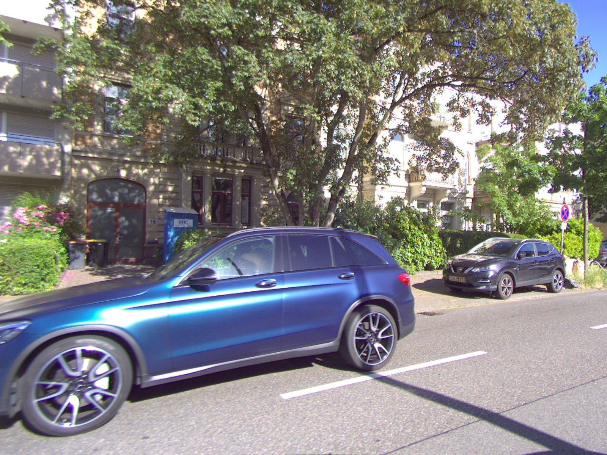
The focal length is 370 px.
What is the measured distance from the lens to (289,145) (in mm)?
14600

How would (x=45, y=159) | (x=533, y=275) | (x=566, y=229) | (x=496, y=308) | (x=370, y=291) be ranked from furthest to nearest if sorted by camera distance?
(x=566, y=229) → (x=45, y=159) → (x=533, y=275) → (x=496, y=308) → (x=370, y=291)

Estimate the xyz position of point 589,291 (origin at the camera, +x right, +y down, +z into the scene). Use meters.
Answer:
(8.67, 1.86, 10.79)

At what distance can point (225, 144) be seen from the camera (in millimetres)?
17955

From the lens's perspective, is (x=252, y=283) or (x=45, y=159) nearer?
(x=252, y=283)

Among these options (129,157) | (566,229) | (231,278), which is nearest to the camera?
(231,278)

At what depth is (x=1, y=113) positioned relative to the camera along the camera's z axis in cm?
1538

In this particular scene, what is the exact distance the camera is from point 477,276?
9834 mm

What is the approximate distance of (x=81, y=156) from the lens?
1636cm

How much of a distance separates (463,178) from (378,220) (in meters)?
11.6

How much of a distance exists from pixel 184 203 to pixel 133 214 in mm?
2546

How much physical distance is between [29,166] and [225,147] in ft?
26.0

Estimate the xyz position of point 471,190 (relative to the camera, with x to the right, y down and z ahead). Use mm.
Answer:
(12773, -2722, 27627)

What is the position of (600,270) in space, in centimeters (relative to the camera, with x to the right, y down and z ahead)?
(1059, 149, 1266)

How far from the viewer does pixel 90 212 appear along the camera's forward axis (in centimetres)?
1677

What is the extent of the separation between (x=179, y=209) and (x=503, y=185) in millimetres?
18824

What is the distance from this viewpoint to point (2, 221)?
15.3 meters

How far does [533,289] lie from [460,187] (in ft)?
49.1

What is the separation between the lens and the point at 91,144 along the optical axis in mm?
16515

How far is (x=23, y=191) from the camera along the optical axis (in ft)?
51.5

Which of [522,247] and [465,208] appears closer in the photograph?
[522,247]

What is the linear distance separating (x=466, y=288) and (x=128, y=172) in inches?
579
